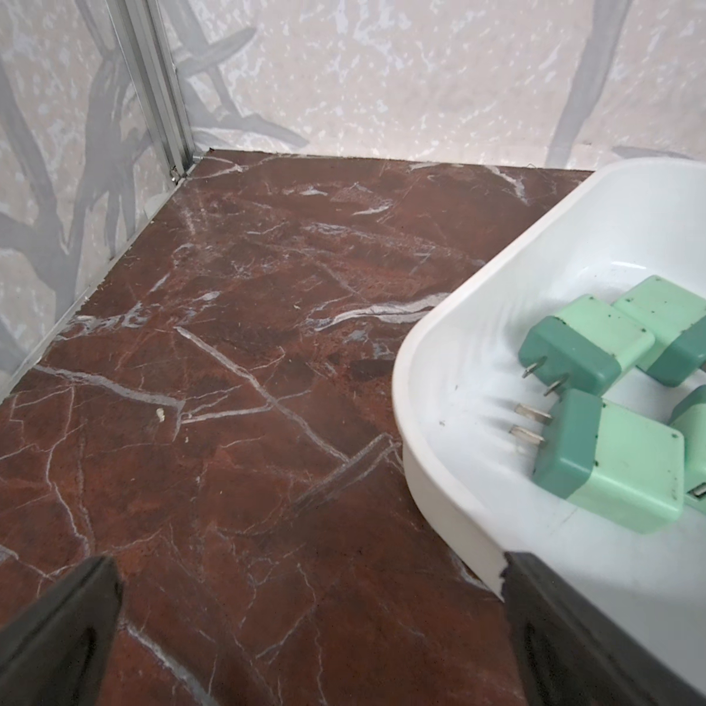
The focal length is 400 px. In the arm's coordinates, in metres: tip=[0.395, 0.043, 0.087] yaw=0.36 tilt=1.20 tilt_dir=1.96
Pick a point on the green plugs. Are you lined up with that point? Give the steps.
Green plugs: pixel (612, 466)
Spot straight below the gripper: (322, 634)
Gap right in the image ≈ 0.117 m
Gap up in the image ≈ 0.046 m
Image right, in the arm's axes = (cos(yaw), sin(yaw)) = (cos(0.36), sin(0.36)) = (0.936, 0.352)
Image up, in the arm's axes = (-sin(yaw), cos(yaw)) = (-0.352, 0.936)
Move = gap right · image right + gap up · image up = 0.117 · (0.936, 0.352) + 0.046 · (-0.352, 0.936) = (0.093, 0.084) m
Target = tip + move = (0.395, 0.043) + (0.093, 0.084) = (0.488, 0.127) m
Distance to move = √(0.093² + 0.084²) = 0.125 m
Lined up (within 0.02 m)? 0.125 ≥ 0.02, so no
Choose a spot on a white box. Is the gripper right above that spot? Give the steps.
White box: pixel (437, 343)
Spot straight below the gripper: (322, 634)
Gap right in the image ≈ 0.054 m
Gap up in the image ≈ 0.091 m
Image right, in the arm's axes = (cos(yaw), sin(yaw)) = (cos(0.36), sin(0.36)) = (0.936, 0.352)
Image up, in the arm's axes = (-sin(yaw), cos(yaw)) = (-0.352, 0.936)
Move = gap right · image right + gap up · image up = 0.054 · (0.936, 0.352) + 0.091 · (-0.352, 0.936) = (0.019, 0.104) m
Target = tip + move = (0.395, 0.043) + (0.019, 0.104) = (0.414, 0.147) m
Distance to move = √(0.019² + 0.104²) = 0.106 m
Lined up (within 0.02 m)? 0.106 ≥ 0.02, so no
